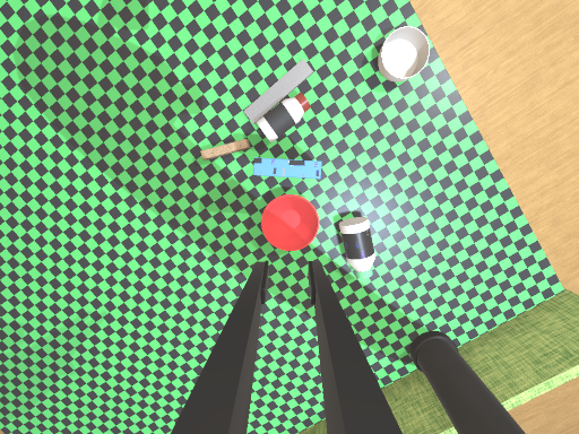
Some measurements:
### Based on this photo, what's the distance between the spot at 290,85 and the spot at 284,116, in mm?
67

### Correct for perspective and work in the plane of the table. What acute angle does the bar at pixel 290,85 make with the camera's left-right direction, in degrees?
39

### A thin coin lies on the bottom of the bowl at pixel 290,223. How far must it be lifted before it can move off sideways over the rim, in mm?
35

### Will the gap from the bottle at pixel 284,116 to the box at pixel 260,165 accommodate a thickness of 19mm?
yes

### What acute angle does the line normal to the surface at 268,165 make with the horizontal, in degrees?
90

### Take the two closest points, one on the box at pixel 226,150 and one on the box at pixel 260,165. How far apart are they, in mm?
33

